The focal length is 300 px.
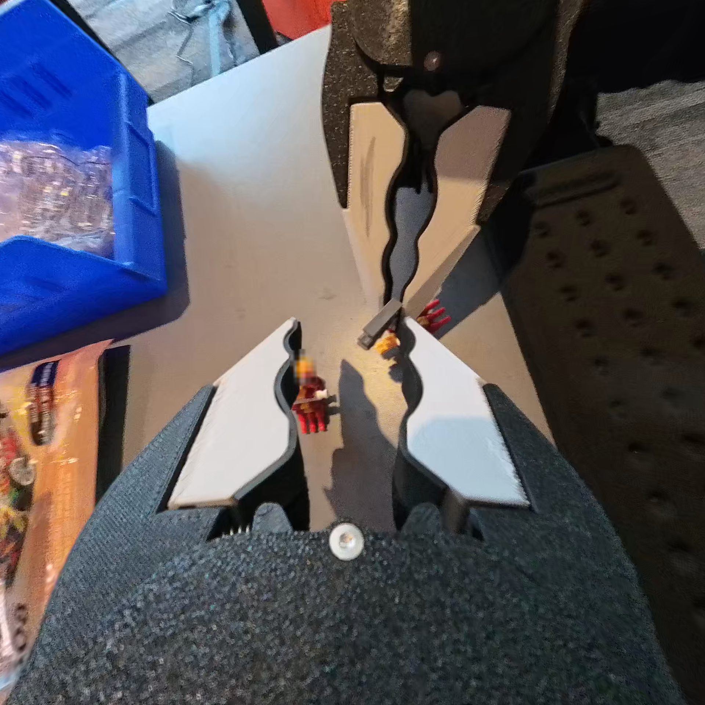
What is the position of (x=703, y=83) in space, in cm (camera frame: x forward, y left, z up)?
(89.4, -106.0, 81.4)

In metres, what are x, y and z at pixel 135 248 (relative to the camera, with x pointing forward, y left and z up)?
(0.213, 0.156, 0.075)

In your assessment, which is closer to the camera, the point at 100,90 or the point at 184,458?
the point at 184,458

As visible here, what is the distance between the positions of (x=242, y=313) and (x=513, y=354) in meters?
0.200

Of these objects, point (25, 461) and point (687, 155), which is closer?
point (25, 461)

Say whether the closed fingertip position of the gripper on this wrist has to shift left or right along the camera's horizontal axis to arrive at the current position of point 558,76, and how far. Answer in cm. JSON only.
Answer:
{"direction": "right", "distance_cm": 7.3}

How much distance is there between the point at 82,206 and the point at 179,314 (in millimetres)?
120

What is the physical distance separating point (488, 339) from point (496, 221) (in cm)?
7.5

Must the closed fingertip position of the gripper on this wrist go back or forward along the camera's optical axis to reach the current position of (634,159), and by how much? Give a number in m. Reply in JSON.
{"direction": "forward", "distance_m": 0.025}

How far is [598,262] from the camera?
16.7 cm

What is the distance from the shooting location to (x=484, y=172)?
12.1 cm

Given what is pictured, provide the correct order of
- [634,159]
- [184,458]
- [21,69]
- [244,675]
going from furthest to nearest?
[21,69] > [634,159] > [184,458] > [244,675]

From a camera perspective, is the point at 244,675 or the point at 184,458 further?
the point at 184,458

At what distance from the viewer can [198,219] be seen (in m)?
0.270

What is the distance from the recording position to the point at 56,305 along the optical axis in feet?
0.757

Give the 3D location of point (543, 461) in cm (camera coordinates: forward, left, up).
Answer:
(6.9, -4.5, -2.6)

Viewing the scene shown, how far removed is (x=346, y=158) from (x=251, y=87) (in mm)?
250

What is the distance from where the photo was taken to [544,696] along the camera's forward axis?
0.120 feet

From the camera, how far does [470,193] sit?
125 mm

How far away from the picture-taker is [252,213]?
0.843 ft

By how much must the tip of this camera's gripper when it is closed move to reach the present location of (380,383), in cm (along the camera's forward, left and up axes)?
(4.9, -1.9, -3.7)

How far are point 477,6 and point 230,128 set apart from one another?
26.0 cm

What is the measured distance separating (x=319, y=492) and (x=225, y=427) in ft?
0.455

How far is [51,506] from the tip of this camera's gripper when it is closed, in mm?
261

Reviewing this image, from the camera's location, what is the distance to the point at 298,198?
0.249 m

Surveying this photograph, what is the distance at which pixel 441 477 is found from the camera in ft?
0.215

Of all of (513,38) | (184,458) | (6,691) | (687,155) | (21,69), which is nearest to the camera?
(184,458)
